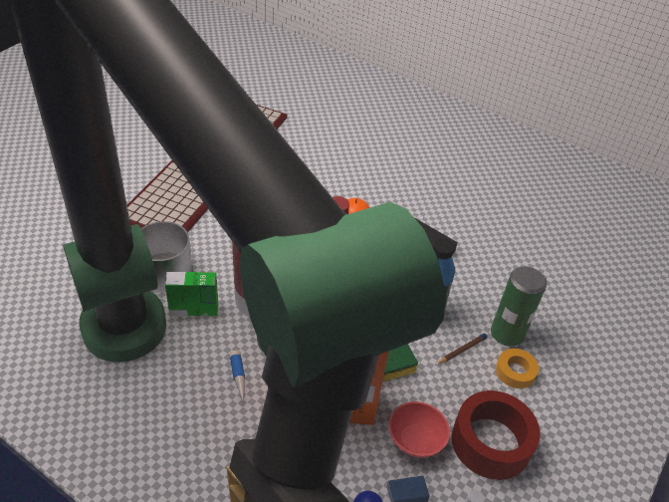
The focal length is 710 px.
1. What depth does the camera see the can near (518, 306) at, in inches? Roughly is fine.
41 inches
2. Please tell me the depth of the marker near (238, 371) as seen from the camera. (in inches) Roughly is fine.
41 inches
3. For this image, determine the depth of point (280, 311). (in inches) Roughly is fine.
17 inches
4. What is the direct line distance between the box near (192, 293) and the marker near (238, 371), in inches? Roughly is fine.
6 inches
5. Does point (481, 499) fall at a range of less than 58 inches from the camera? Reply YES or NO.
YES
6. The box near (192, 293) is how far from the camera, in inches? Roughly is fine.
43 inches
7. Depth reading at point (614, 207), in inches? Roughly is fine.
54 inches
